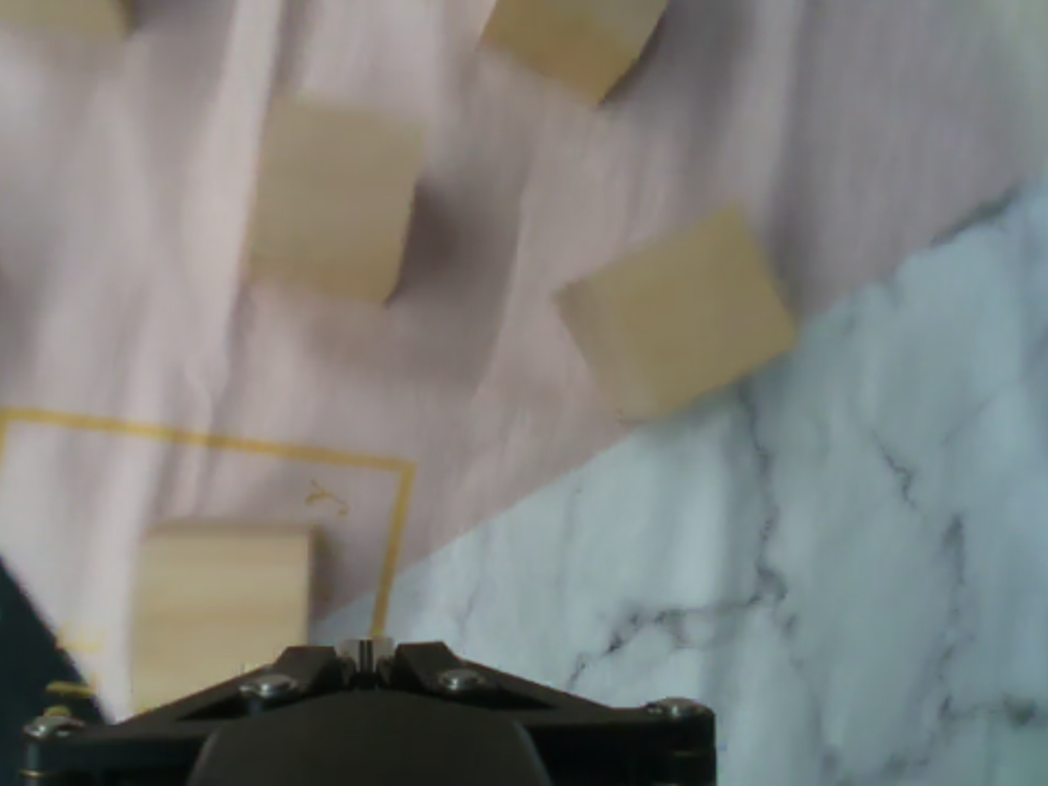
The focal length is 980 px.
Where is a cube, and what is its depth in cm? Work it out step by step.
Location: (341, 153)
Endpoints: (256, 185), (409, 215)
Apparent size = √((409 − 256)² + (215 − 185)²) = 156 px
Physical size ≈ 5.6 cm
Distance from the camera = focal length × physical size ÷ apparent size = 980 × 5.6 ÷ 156 = 35.2 cm
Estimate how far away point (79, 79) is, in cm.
41.3
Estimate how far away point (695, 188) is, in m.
0.430
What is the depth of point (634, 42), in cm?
37.1
